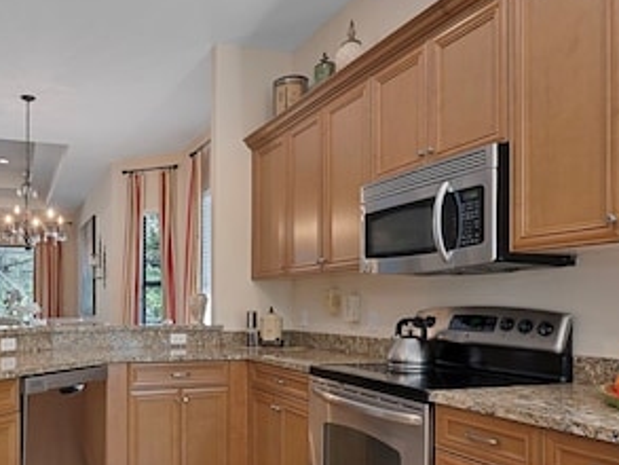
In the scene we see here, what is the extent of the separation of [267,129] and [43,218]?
3.13 m

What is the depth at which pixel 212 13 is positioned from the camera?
353cm

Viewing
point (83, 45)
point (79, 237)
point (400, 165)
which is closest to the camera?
point (400, 165)

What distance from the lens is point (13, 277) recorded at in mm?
9280

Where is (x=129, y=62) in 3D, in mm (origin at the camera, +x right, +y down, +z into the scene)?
(-1224, -1138, 4072)

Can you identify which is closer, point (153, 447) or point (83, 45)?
point (153, 447)

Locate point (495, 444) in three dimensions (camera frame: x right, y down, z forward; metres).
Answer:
(0.52, 0.62, 1.82)

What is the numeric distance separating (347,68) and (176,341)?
1.79m

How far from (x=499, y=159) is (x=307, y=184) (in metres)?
1.34

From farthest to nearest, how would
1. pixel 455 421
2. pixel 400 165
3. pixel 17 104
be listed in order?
pixel 17 104 → pixel 400 165 → pixel 455 421

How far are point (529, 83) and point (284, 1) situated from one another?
1.74m

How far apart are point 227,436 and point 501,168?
204 centimetres

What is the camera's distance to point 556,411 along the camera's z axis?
66.9 inches

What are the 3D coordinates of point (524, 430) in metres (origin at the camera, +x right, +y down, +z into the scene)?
(0.57, 0.54, 1.74)

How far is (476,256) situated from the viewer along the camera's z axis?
2275 millimetres

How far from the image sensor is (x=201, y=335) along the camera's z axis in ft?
11.9

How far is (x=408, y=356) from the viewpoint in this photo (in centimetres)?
260

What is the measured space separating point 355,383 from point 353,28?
6.69ft

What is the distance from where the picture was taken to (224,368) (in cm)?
336

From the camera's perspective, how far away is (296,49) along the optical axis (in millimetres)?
4163

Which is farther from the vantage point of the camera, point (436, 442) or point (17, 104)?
point (17, 104)

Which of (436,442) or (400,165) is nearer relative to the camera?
(436,442)

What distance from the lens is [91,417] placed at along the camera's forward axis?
9.37 feet
